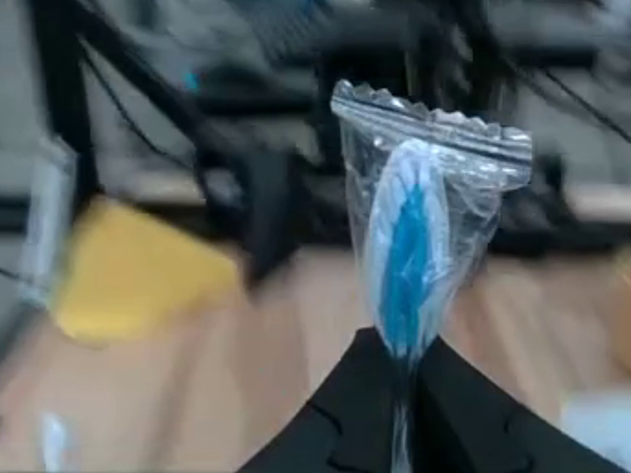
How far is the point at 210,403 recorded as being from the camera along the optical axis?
1.418 ft

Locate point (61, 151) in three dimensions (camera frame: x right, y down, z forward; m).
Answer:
(-0.241, -0.080, 0.581)

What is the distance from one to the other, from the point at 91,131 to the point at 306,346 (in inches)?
11.63

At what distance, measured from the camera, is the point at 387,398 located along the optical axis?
0.076 m

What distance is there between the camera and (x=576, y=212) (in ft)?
2.287

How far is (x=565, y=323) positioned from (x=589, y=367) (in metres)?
0.060

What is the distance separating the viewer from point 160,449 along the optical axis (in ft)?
1.294

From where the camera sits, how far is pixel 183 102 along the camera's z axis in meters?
0.565

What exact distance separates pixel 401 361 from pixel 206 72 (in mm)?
893

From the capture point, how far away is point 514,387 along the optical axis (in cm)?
45.7

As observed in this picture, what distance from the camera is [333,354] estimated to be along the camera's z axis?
1.589 ft

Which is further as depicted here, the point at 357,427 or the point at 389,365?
the point at 389,365

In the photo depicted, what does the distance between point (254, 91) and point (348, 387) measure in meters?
0.892

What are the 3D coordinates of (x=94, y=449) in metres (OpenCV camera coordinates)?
(-0.144, 0.140, 0.393)

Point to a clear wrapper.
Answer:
(407,251)

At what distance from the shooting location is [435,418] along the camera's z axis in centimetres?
7.6

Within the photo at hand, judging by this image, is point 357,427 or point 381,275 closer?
point 357,427

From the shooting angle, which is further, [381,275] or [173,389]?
[173,389]
